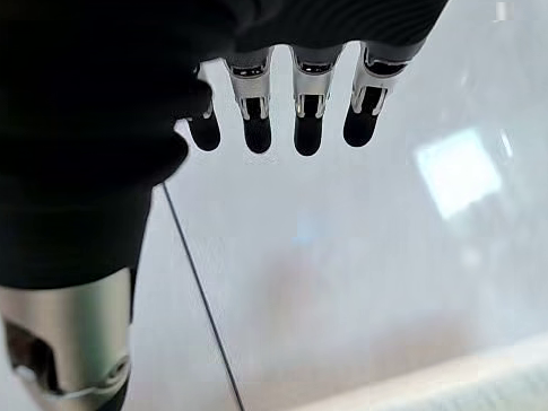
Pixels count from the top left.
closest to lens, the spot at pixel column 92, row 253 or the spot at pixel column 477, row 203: spot at pixel column 92, row 253
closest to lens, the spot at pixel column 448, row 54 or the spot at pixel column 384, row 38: spot at pixel column 384, row 38
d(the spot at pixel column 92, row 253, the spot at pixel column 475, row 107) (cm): 58
